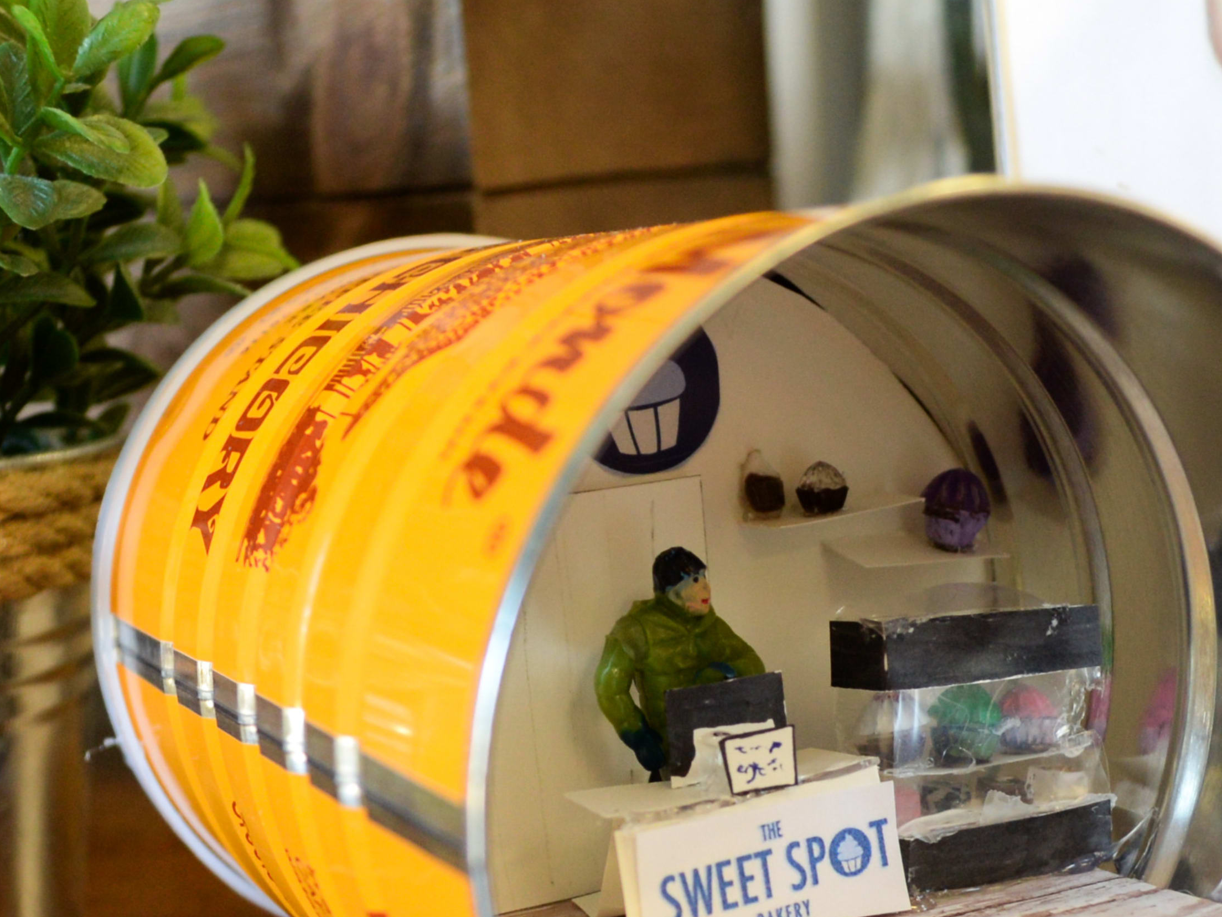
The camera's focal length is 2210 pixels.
Quick one: is the green action figure @ [666, 654] under 5.2 centimeters wide? True or false?
True.
What would you say the width of the clear plastic display case @ [983, 737] is?
4.3 centimeters.
How far away from the viewer does the green action figure @ [666, 654] sit?
31.4 centimeters.
Camera-to-clear plastic display case @ [983, 737] range?
31.3 centimeters.
